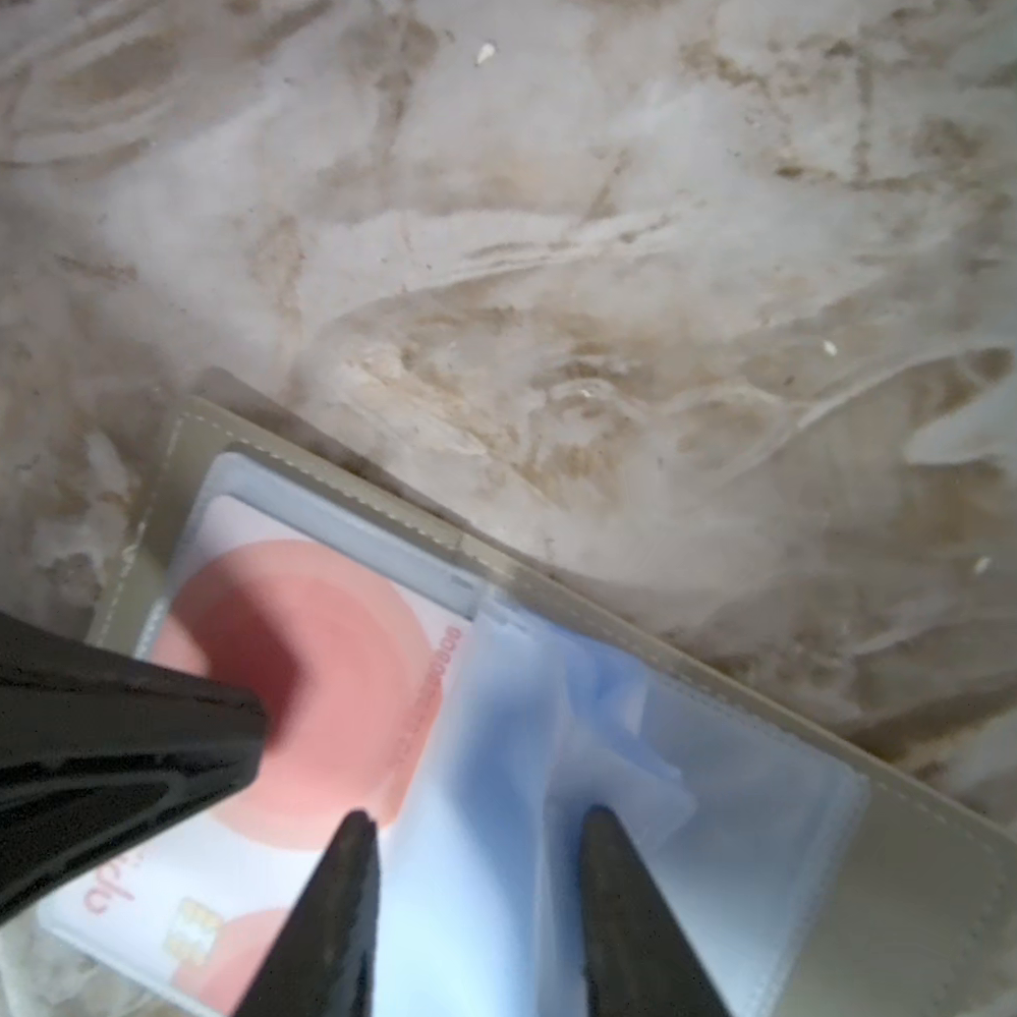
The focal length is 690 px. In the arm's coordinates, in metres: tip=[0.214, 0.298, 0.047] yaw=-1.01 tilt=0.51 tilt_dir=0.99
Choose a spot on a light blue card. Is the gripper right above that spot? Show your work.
Light blue card: at (574, 729)
Where the gripper would land: (501, 777)
Offset right in the image ≈ 0.012 m
Offset up in the image ≈ 0.008 m
Image right, in the arm's axes = (cos(yaw), sin(yaw)) = (cos(-1.01), sin(-1.01)) = (0.532, -0.847)
Image up, in the arm's axes = (-sin(yaw), cos(yaw)) = (0.847, 0.532)
Move = offset right × image right + offset up × image up = 0.012 × (0.532, -0.847) + 0.008 × (0.847, 0.532) = (0.013, -0.006) m
New position = tip + move = (0.214, 0.298) + (0.013, -0.006) = (0.227, 0.292) m
Distance to move = √(0.013² + (-0.006)²) = 0.014 m
Lined up (within 0.02 m)? 0.014 < 0.02, so yes
